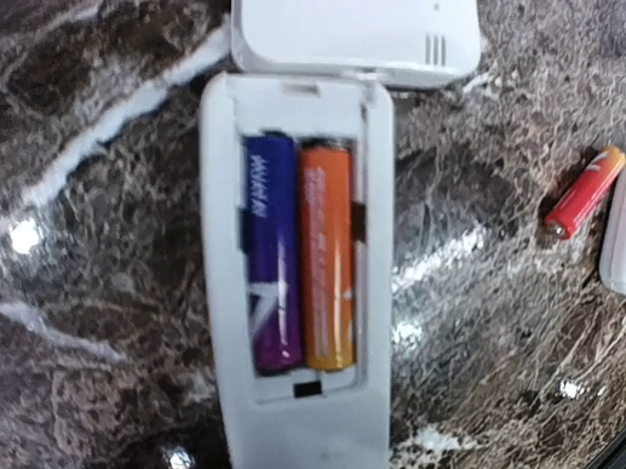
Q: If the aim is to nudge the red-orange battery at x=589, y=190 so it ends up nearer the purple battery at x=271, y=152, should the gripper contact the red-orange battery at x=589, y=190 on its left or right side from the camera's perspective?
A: right
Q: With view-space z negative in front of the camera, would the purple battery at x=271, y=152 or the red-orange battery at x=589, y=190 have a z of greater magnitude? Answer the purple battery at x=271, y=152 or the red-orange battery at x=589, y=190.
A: the red-orange battery
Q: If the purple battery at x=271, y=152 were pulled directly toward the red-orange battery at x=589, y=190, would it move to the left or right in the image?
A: right
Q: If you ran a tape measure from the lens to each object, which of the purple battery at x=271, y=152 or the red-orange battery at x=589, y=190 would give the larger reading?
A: the red-orange battery
